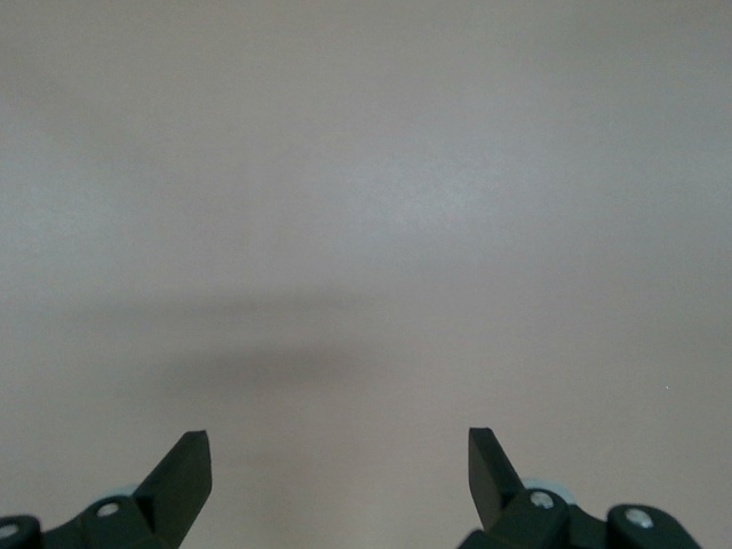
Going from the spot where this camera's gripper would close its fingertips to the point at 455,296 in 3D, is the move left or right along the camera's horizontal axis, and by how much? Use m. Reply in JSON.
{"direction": "right", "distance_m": 0.130}

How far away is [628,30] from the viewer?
0.582m

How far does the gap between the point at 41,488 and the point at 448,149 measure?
2.421 feet

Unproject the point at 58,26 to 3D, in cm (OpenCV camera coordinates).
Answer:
(-40.4, -32.5, 57.2)

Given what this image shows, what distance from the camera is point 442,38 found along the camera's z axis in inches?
22.84

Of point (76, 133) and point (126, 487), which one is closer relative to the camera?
point (76, 133)

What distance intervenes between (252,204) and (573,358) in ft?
1.613

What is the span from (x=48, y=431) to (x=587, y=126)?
85.3 cm

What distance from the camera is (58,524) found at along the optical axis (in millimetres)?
620

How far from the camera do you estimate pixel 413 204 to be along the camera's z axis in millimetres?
597

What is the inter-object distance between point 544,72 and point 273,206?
404 mm

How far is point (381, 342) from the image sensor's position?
611 millimetres

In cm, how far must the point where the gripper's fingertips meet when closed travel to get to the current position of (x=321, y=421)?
48.0

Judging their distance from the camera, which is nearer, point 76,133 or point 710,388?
point 76,133

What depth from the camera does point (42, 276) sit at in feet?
1.957

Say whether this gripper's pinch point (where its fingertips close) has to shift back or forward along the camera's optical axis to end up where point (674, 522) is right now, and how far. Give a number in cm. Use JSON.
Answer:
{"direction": "back", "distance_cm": 7.1}

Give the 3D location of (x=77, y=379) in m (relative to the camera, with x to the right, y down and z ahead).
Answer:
(-0.405, 0.143, 0.608)

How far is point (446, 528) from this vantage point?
0.633 m

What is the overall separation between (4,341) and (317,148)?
505mm

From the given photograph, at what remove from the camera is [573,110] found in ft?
1.935

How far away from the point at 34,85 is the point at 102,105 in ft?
0.295

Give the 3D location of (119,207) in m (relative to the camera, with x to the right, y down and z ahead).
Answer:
(-0.335, -0.092, 0.591)

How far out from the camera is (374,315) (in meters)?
0.608

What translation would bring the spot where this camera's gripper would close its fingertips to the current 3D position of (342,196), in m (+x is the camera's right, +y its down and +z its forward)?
(-0.025, -0.167, 0.431)
